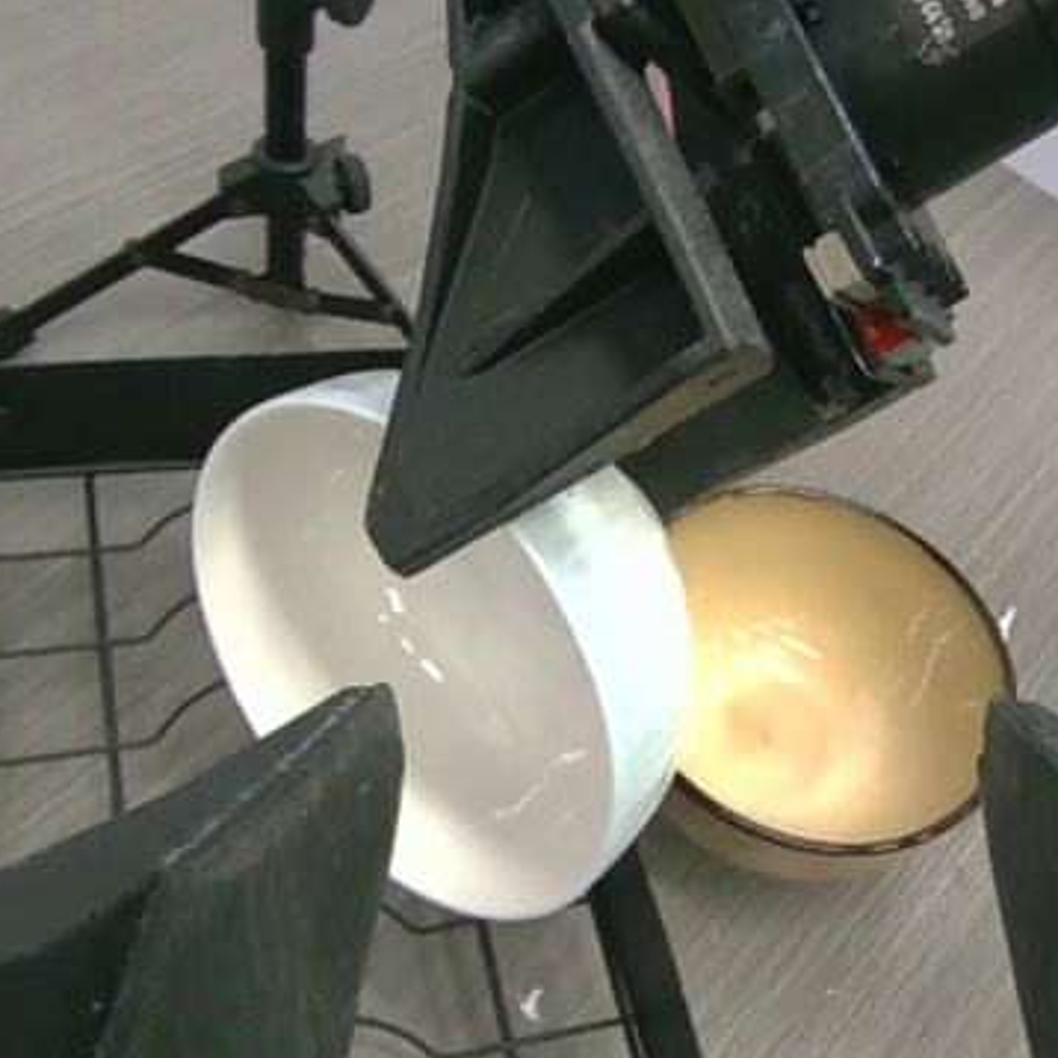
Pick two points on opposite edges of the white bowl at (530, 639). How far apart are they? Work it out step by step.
Physical span ~ 10.9 cm
Opposite edges: (260, 407), (643, 822)
Span in the image = sqrt((643 - 260)**2 + (822 - 407)**2) = 565 px
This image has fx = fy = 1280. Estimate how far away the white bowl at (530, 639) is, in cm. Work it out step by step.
Depth = focal length * physical span / span in the image = 1280 * 10.9 / 565 = 24.7 cm
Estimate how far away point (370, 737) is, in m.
0.140
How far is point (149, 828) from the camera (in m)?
0.100
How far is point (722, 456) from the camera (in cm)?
28.2
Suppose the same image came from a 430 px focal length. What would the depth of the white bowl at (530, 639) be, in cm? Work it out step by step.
Depth = focal length * physical span / span in the image = 430 * 10.9 / 565 = 8.3 cm
